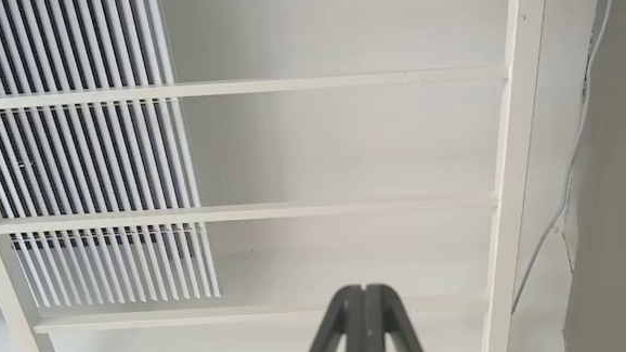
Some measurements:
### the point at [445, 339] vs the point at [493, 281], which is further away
the point at [445, 339]

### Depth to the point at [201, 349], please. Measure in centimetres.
105.3 centimeters

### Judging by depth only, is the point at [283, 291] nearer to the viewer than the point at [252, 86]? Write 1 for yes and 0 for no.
0

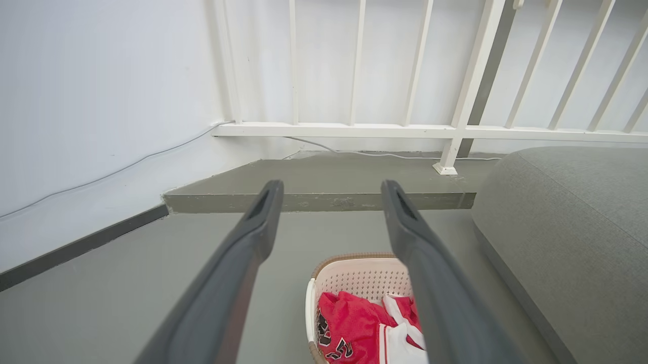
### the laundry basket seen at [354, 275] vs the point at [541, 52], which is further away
the point at [541, 52]

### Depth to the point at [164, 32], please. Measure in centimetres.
60.3 centimeters

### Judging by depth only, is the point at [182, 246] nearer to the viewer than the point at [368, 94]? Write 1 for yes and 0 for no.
1

